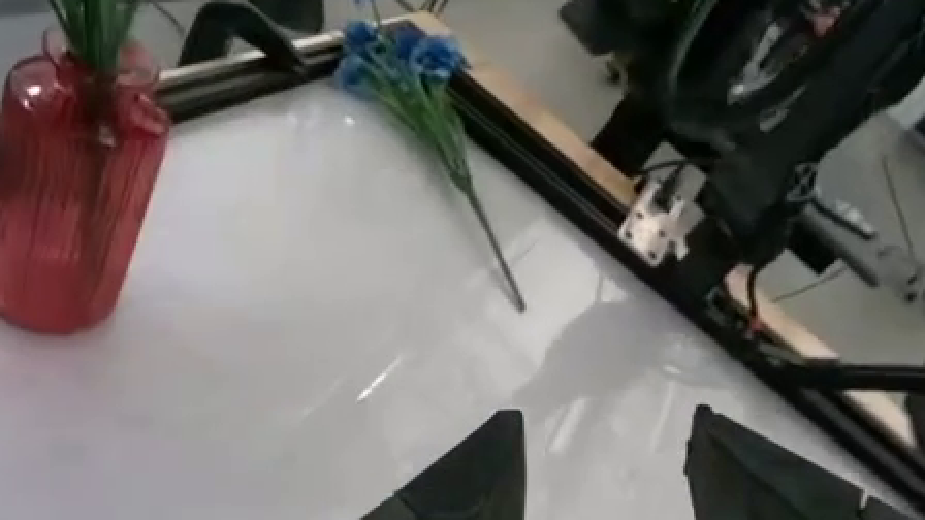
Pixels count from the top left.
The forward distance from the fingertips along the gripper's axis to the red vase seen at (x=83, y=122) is 0.151 metres.
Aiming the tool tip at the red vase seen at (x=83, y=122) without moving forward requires 0.179 metres left and 0.041 metres up.
